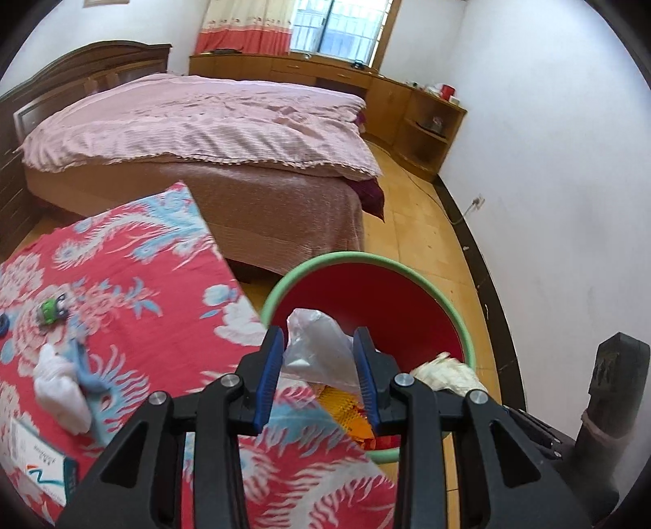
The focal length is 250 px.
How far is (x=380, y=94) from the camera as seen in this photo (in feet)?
7.048

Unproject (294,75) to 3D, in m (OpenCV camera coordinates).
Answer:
(-0.314, -2.166, 2.177)

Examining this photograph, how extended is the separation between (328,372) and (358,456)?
88 mm

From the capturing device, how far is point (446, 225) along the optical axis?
63.70 inches

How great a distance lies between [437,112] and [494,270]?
66.76 inches

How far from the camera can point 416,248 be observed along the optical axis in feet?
4.324

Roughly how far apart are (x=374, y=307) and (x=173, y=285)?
26.9 cm

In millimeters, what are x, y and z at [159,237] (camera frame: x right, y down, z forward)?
(-187, -36, 242)

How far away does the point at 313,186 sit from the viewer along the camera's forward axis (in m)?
0.612

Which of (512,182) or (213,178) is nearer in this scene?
(213,178)

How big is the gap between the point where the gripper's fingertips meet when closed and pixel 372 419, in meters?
0.066

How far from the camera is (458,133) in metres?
1.707

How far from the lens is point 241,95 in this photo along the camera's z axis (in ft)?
3.605

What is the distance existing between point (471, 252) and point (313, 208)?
3.826 ft

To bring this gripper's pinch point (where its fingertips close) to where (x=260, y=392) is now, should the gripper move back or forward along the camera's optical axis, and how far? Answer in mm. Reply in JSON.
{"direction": "back", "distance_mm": 60}

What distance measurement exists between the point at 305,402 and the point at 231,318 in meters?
0.092

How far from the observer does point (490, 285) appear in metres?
1.094

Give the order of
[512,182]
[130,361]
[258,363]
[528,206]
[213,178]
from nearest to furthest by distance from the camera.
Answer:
[258,363] < [130,361] < [213,178] < [528,206] < [512,182]

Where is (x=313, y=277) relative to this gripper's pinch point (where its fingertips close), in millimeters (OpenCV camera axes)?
(-10, -25, 171)

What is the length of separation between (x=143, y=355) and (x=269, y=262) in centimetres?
58.2

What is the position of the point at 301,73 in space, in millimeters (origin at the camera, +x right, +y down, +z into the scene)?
(-230, -2185, 2152)

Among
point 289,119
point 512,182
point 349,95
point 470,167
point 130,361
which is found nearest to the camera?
point 130,361

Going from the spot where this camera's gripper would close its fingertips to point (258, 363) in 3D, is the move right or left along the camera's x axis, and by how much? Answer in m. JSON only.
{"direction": "left", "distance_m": 0.023}

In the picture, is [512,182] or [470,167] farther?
[470,167]

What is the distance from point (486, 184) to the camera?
126.9 centimetres

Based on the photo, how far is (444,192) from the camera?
1858 mm

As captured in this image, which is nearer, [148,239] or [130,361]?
[130,361]
